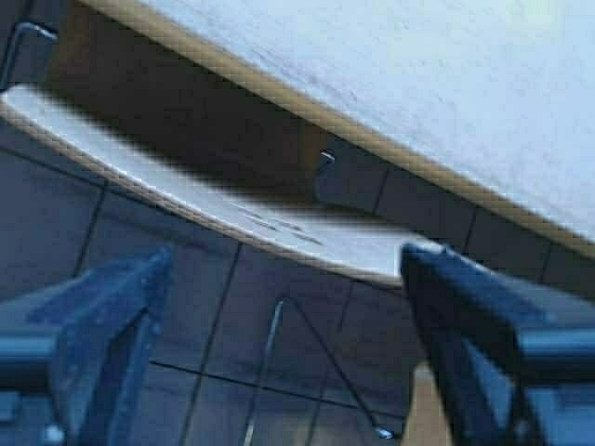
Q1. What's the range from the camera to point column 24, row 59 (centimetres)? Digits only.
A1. 99.6

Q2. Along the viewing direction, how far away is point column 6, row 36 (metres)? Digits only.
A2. 0.980

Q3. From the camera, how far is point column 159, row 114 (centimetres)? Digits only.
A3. 72.7

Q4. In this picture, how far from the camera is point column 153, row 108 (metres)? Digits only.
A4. 0.726

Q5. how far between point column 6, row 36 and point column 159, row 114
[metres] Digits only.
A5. 0.430

